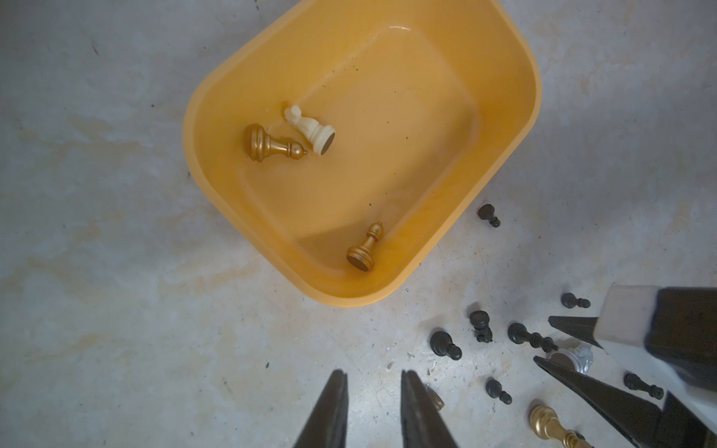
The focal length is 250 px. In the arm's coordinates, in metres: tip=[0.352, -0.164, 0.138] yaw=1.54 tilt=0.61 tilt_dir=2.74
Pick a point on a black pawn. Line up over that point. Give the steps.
Black pawn: pixel (444, 347)
Spot straight below the gripper: (329, 309)
Error right in the picture ≈ 0.100 m
Error up in the picture ≈ -0.034 m
Picture right, in the arm's axes = (cos(yaw), sin(yaw)) = (cos(1.54), sin(1.54)) = (0.031, 1.000)
Picture up, in the arm's axes = (-sin(yaw), cos(yaw)) = (-1.000, 0.031)
Move = error right · picture right + error up · picture up = 0.100 · (0.031, 1.000) + (-0.034) · (-1.000, 0.031) = (0.037, 0.099) m
Target = tip + move = (0.352, -0.164) + (0.037, 0.099) = (0.389, -0.065) m
Length of the move = √(0.037² + 0.099²) = 0.106 m
Already lined up (within 0.02 m)? 0.106 ≥ 0.02, so no
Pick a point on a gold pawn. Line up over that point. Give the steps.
Gold pawn: pixel (546, 425)
Spot straight below the gripper: (329, 309)
Error right in the picture ≈ 0.207 m
Error up in the picture ≈ -0.111 m
Picture right, in the arm's axes = (cos(yaw), sin(yaw)) = (cos(1.54), sin(1.54)) = (0.031, 1.000)
Picture up, in the arm's axes = (-sin(yaw), cos(yaw)) = (-1.000, 0.031)
Move = error right · picture right + error up · picture up = 0.207 · (0.031, 1.000) + (-0.111) · (-1.000, 0.031) = (0.117, 0.204) m
Target = tip + move = (0.352, -0.164) + (0.117, 0.204) = (0.469, 0.040) m
Length of the move = √(0.117² + 0.204²) = 0.235 m
Already lined up (within 0.02 m)? 0.235 ≥ 0.02, so no
